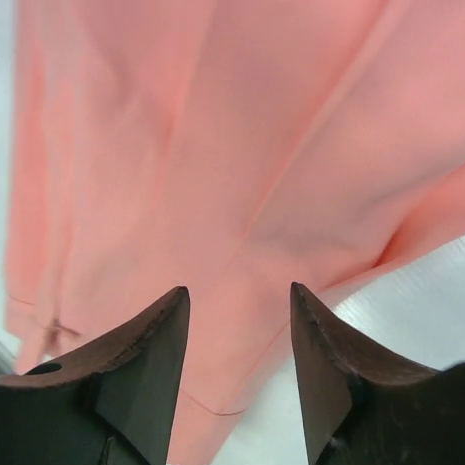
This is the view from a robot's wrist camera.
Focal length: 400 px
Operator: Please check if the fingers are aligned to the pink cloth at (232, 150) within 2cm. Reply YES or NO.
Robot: YES
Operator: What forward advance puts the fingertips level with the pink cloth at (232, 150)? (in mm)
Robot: Looks like 78mm.
